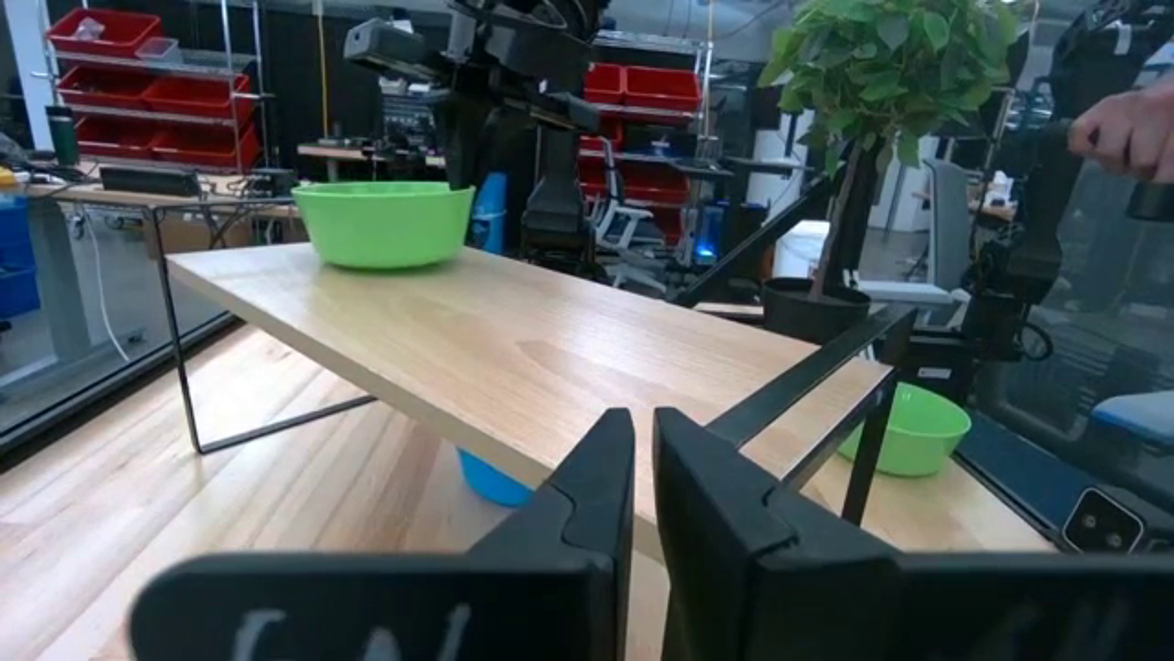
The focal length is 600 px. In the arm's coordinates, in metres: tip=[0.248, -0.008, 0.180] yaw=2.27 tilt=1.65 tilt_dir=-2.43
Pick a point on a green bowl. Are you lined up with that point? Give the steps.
Green bowl: at (380, 223)
Where the gripper would land, going straight down: below the picture
Offset right in the picture: about -0.142 m
Offset up in the picture: about 0.267 m
Picture right, in the arm's axes = (cos(yaw), sin(yaw)) = (cos(2.27), sin(2.27)) = (-0.644, 0.765)
Picture up, in the arm's axes = (-sin(yaw), cos(yaw)) = (-0.765, -0.644)
Move = offset right * picture right + offset up * picture up = -0.142 * (-0.644, 0.765) + 0.267 * (-0.765, -0.644) = (-0.113, -0.281) m
Goal = tip + move = (0.248, -0.008) + (-0.113, -0.281) = (0.135, -0.289) m
Distance to move = sqrt((-0.113)^2 + (-0.281)^2) = 0.303 m
Lined up (within 0.02 m)? 0.303 >= 0.02, so no
